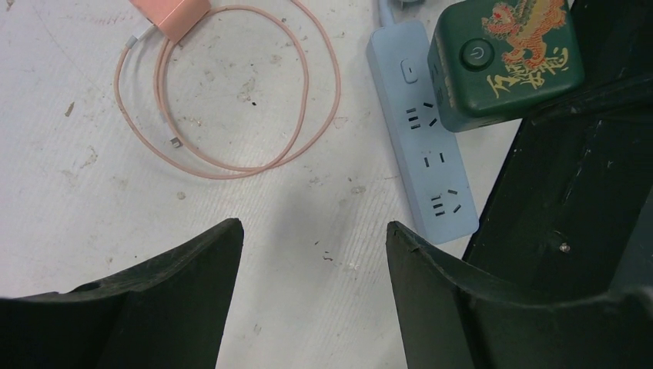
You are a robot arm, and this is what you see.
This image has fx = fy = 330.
* **depth to pixel x=470, y=338:** 6 cm
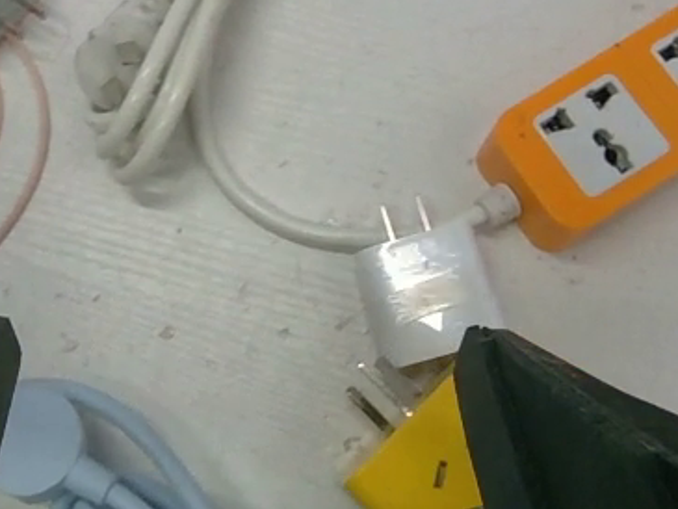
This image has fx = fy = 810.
* **depth to pixel x=67, y=493:** 26 cm
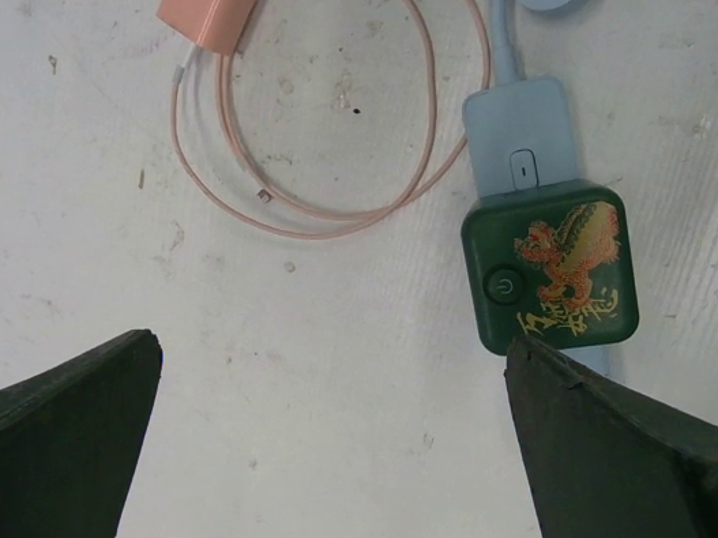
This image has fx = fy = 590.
* **depth to pixel x=123, y=486:** 13 cm
